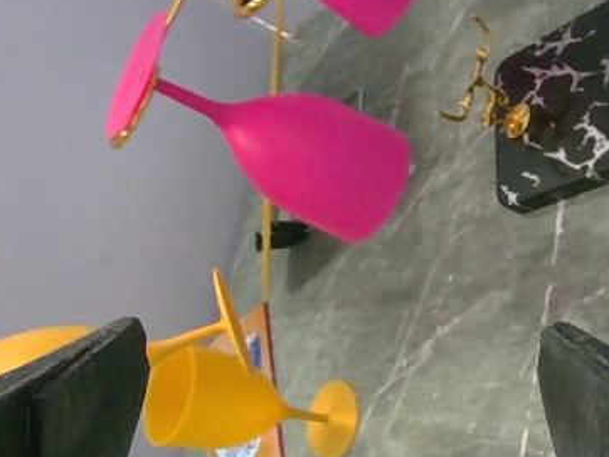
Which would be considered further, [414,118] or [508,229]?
[414,118]

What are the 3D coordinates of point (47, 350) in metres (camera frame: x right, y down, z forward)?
(-0.151, 0.072, 0.402)

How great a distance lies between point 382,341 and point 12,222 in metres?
0.461

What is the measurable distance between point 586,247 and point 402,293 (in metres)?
0.186

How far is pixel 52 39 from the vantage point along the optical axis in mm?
825

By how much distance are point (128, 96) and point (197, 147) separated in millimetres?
545

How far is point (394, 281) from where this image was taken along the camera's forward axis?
60.1 cm

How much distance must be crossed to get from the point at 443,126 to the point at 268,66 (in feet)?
1.431

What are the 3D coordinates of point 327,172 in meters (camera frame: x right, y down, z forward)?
(0.014, -0.033, 0.396)

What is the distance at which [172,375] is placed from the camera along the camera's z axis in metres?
0.564

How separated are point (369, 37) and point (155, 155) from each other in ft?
1.029

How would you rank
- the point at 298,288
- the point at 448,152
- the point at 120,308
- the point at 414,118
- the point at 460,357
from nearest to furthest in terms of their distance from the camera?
the point at 460,357, the point at 448,152, the point at 414,118, the point at 298,288, the point at 120,308

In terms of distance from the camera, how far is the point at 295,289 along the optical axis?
0.739 meters

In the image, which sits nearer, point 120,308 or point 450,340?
point 450,340

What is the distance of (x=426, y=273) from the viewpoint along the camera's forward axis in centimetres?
56.9

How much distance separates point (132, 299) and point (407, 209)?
0.404m

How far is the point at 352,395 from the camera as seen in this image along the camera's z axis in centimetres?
59.5

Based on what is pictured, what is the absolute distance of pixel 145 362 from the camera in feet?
0.493

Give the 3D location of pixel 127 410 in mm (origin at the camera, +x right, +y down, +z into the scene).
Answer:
(-36, 37, 137)

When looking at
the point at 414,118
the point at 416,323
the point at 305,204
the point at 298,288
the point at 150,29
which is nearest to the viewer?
the point at 150,29

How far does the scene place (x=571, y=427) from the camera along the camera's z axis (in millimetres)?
123

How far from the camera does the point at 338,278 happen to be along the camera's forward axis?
2.216ft

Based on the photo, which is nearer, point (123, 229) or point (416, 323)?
point (416, 323)
